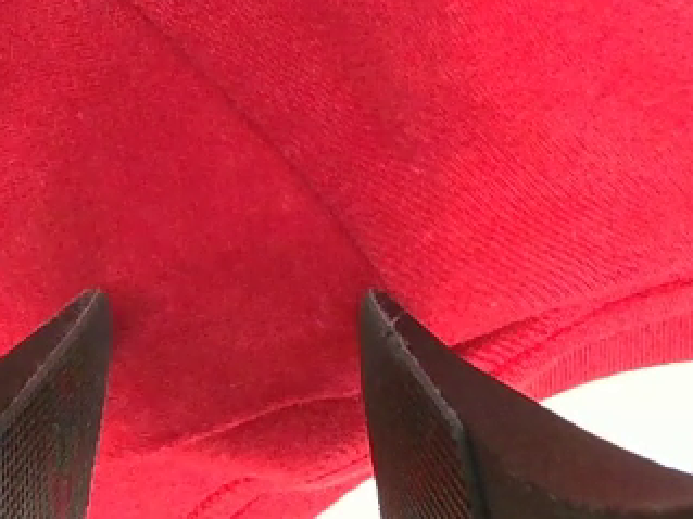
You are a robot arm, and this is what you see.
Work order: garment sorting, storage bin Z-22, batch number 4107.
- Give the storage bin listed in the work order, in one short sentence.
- The storage bin is Z-22.
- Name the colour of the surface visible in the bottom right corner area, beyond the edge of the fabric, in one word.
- White
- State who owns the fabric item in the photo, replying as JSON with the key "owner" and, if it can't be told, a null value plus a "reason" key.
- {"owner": null, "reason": "The photo does not show who owns the fabric item."}
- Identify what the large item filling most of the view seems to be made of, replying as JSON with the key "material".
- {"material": "knitted fabric"}
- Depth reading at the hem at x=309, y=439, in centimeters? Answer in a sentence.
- The estimated depth of the hem at x=309, y=439 from the camera is 16 centimetres.
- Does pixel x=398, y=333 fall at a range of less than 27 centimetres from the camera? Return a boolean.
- True
